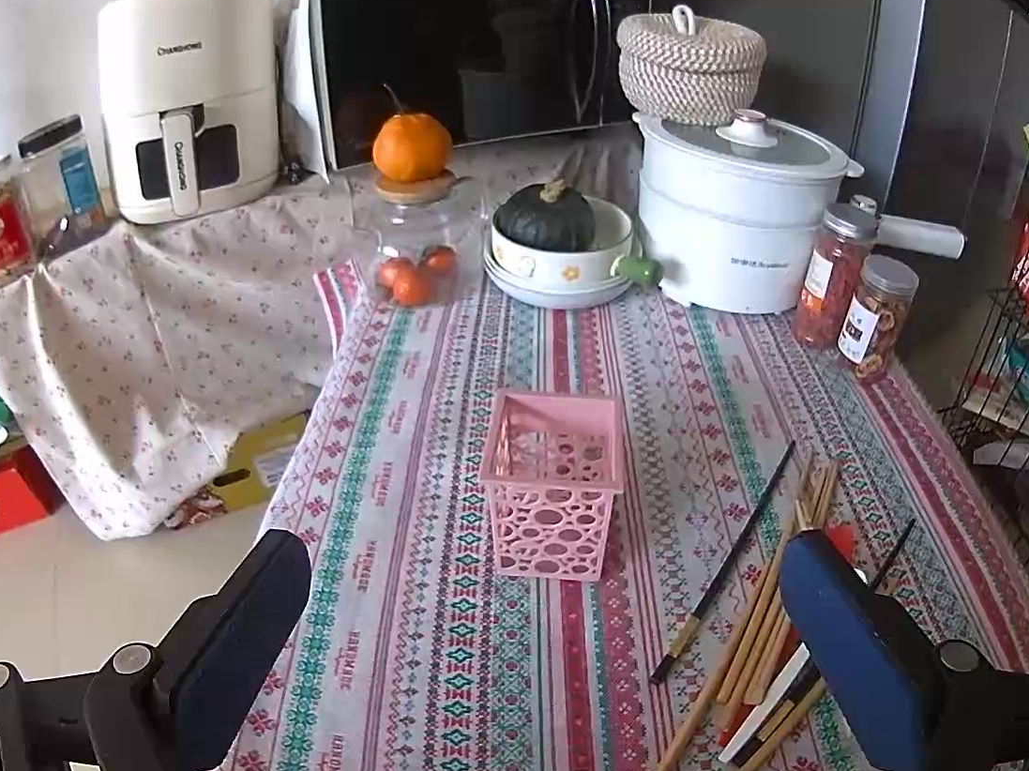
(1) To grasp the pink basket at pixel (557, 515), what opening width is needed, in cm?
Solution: ~7.5 centimeters.
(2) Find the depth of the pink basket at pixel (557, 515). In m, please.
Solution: ~0.320 meters.
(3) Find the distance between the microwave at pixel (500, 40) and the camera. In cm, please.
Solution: ~62.4 centimeters.
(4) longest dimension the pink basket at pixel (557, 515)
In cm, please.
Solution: ~11.7 centimeters.
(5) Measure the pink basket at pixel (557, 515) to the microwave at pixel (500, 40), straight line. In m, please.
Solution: ~0.579 meters.
